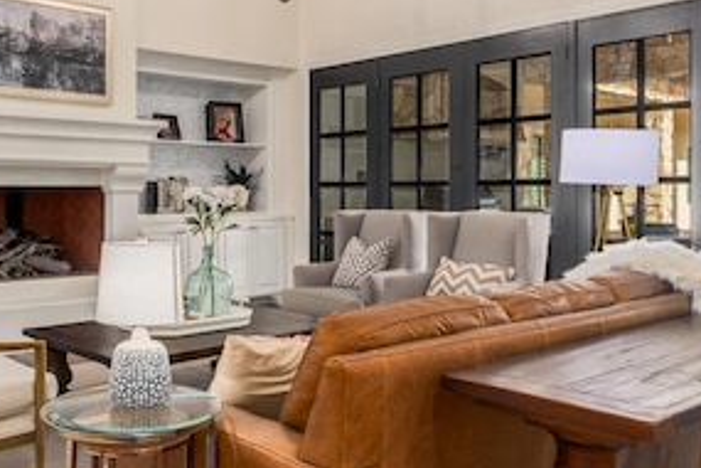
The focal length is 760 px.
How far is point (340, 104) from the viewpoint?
23.3 feet

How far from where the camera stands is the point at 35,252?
5670mm

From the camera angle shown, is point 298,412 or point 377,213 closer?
point 298,412

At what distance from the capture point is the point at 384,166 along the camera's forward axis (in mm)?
6754

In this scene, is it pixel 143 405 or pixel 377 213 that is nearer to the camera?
pixel 143 405

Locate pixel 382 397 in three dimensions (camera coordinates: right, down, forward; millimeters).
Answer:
(56, 353, 1743)

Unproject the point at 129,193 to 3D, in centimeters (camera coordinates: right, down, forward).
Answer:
(-177, -32, 583)

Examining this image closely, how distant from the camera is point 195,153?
727 cm

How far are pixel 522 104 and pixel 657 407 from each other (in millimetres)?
4448

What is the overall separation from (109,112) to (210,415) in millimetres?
4322

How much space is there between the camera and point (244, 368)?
2.05 m

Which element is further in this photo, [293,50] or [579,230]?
[293,50]

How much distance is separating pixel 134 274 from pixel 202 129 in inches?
196

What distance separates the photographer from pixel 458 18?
6148mm

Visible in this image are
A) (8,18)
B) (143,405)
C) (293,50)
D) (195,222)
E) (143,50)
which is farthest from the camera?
(293,50)

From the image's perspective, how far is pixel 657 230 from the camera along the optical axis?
17.6 ft

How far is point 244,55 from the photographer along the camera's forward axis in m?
6.89

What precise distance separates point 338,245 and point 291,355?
12.9 feet

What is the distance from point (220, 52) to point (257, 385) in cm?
515

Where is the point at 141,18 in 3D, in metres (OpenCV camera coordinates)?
(-1.76, -1.82, 6.09)

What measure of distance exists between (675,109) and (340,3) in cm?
300

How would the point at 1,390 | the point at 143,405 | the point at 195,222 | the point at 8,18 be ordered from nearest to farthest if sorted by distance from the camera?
the point at 143,405 → the point at 1,390 → the point at 195,222 → the point at 8,18

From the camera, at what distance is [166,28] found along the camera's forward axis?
6262 mm
